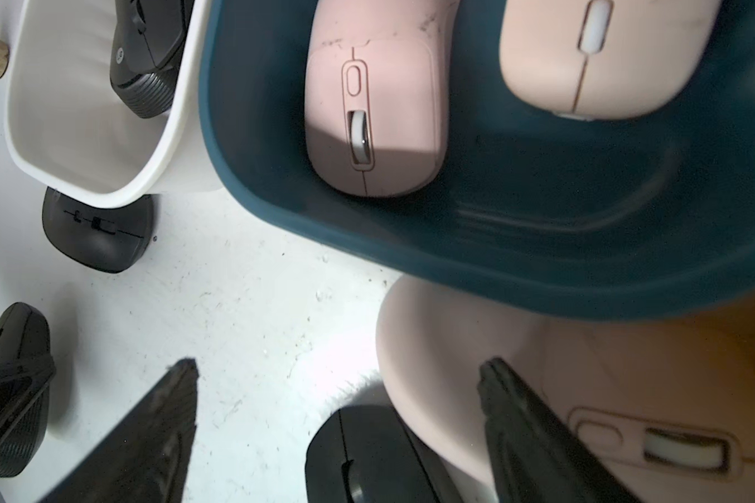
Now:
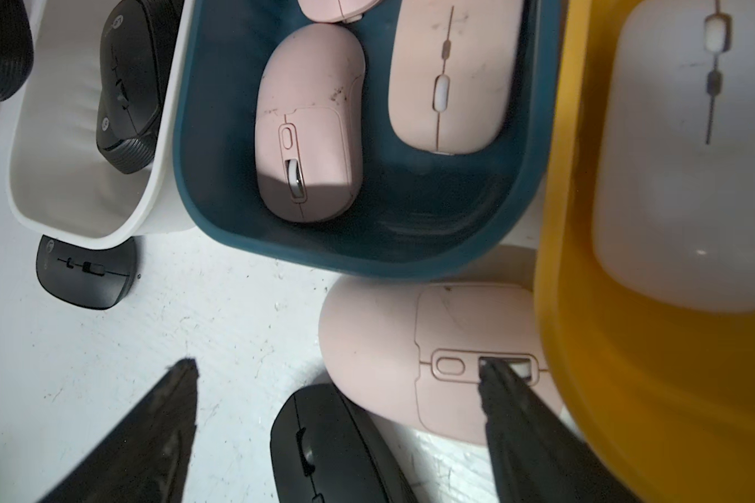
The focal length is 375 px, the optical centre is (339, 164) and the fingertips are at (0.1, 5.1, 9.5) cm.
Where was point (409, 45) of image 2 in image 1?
out of view
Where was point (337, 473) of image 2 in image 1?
out of view
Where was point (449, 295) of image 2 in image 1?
[595, 328]
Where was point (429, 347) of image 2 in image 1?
[564, 402]
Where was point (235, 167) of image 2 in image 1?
[277, 116]
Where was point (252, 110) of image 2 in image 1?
[303, 43]
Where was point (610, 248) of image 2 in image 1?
out of view
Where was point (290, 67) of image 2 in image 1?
out of view
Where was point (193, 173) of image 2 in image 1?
[222, 119]
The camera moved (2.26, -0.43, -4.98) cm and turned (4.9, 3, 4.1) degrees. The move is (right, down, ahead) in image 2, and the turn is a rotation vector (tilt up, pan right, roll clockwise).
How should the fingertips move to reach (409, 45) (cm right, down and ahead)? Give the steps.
Same point in image 1: out of view, so can't triangulate
Depth ~ 18.0 cm
Right of the camera ~ 3.4 cm
Down from the camera ~ -5.3 cm
From the fingertips = (right, down, depth) - fingertips = (3.4, -5.3, 18.0) - (0.1, 5.1, 9.5) = (3.3, -10.4, 8.5) cm
Would closing now pinch that exact spot? no
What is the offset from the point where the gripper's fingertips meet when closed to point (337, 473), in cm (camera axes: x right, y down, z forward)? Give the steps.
Same point in image 1: out of view, so can't triangulate
Depth ~ 16.4 cm
Right of the camera ~ -0.1 cm
Down from the camera ~ 12.6 cm
From the fingertips = (right, down, depth) - fingertips = (-0.1, 12.6, 16.4) - (0.1, 5.1, 9.5) = (-0.2, 7.5, 6.9) cm
Would closing now pinch that exact spot? no
